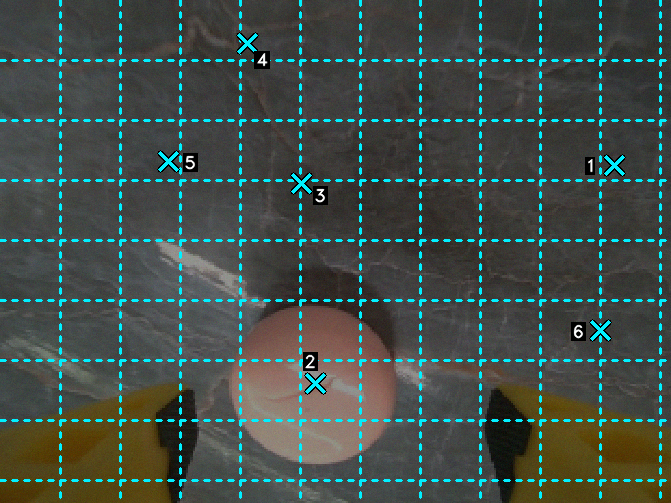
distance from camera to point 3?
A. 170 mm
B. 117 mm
B
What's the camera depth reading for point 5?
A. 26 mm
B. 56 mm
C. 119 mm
C
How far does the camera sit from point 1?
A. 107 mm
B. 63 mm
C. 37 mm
A
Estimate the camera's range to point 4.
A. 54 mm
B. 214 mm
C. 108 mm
C
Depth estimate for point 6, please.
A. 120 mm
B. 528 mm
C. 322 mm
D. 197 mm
A
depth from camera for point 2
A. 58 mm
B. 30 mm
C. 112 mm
C
